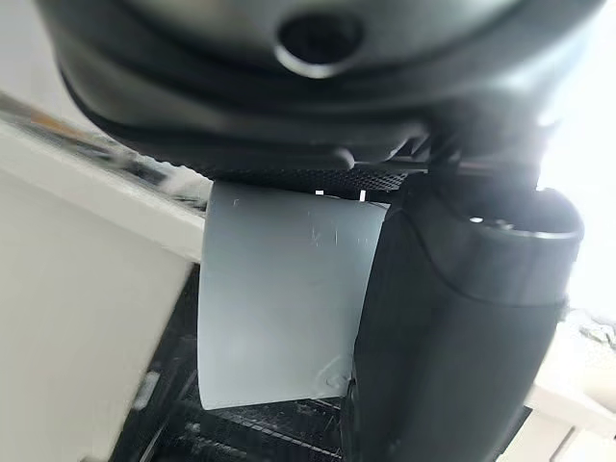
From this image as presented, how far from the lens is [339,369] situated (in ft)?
0.303

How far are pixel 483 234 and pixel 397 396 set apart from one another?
0.045m

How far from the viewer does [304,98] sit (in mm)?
51

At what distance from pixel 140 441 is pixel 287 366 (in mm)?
559

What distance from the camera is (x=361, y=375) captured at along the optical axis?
0.288 ft

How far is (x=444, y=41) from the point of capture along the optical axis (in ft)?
0.143

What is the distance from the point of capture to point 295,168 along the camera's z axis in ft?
0.228

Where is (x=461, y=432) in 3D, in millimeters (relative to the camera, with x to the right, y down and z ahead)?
(32, 43, 66)

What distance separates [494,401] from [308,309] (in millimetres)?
51

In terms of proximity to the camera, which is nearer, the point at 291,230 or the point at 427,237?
the point at 427,237

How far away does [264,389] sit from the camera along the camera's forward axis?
90mm

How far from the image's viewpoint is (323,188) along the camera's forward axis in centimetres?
9.4

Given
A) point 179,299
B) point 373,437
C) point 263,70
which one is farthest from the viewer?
point 179,299

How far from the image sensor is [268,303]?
87 millimetres

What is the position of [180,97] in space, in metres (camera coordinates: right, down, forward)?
(-0.024, -0.025, 0.051)

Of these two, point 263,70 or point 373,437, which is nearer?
point 263,70

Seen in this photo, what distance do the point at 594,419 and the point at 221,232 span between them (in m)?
0.730
